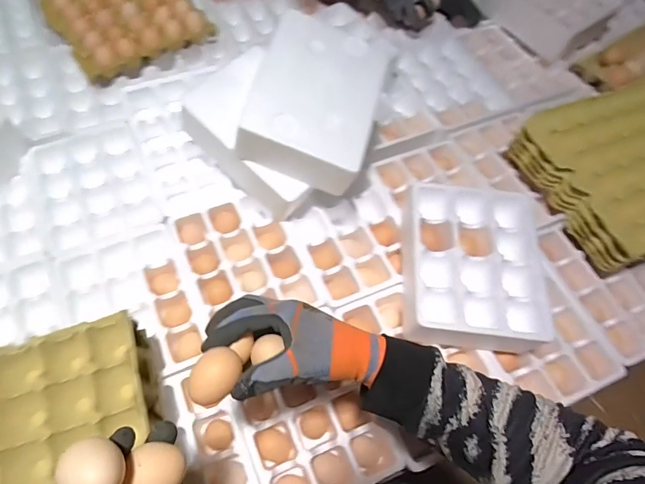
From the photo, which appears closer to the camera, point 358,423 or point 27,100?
point 358,423

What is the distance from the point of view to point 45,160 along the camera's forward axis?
0.658 m

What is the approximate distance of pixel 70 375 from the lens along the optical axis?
40.2 centimetres

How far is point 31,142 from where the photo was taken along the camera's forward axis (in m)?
0.670

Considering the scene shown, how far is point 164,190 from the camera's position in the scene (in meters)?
0.655

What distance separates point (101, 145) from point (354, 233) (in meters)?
0.485

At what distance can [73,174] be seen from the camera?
65.6cm

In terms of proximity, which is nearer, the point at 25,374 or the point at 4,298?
the point at 25,374

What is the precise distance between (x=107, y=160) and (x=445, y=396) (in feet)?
2.162

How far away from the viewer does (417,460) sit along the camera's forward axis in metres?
0.505

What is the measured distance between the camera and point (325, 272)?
62.7 cm

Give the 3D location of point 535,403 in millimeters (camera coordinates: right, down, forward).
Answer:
(181, 140, 347)

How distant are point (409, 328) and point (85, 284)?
0.504 m

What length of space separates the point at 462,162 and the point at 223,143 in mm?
451

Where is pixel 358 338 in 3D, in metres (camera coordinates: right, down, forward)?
(0.031, 0.089, 0.357)

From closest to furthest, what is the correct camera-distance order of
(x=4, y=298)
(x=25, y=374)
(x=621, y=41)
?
(x=25, y=374) < (x=4, y=298) < (x=621, y=41)

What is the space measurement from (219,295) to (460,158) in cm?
51.3

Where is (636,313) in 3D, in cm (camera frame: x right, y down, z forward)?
(50.2, 11.9, 68.1)

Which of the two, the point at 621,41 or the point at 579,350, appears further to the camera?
the point at 621,41

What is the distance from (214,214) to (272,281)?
15.6 cm

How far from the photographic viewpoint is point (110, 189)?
0.651 metres

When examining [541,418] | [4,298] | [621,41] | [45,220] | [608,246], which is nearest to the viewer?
[541,418]

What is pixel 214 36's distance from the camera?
85.8 centimetres
